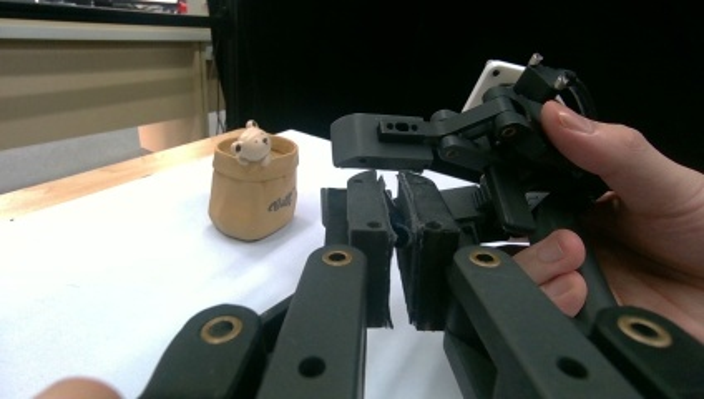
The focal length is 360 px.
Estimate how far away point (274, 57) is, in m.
1.311
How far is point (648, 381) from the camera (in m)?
0.048
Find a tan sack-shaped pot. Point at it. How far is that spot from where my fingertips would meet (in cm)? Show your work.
Where the fingertips would meet: pixel (382, 223), depth ≈ 11.4 cm
Tan sack-shaped pot: pixel (253, 190), depth ≈ 30.7 cm
Forward = object depth − fingertip depth = 30.7 − 11.4 = 19.3 cm
Right of the fingertips ≈ -9.4 cm
Down from the fingertips ≈ -1.5 cm
Straight-line distance = √(forward² + right² + down²) = √(19.3² + (-9.4)² + (-1.5)²) = 21.5 cm
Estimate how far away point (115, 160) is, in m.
2.022
